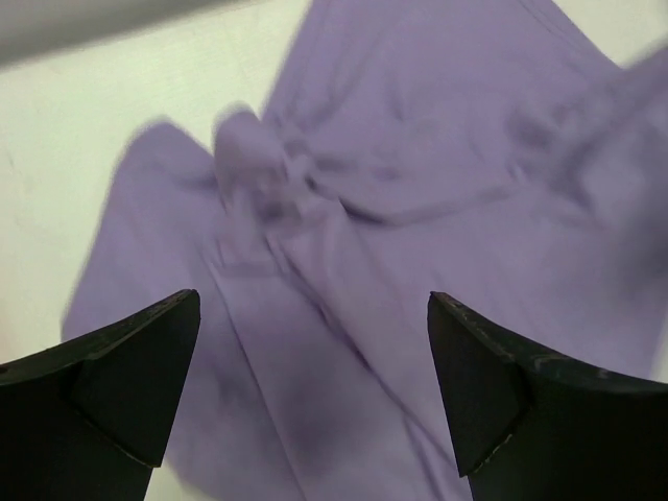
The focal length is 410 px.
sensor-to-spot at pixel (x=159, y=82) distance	286 millimeters
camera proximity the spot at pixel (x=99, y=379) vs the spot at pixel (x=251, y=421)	the spot at pixel (x=99, y=379)
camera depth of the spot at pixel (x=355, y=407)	286 millimeters
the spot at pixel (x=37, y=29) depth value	264 millimeters
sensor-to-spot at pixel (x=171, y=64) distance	288 millimeters
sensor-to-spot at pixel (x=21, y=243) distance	263 millimeters
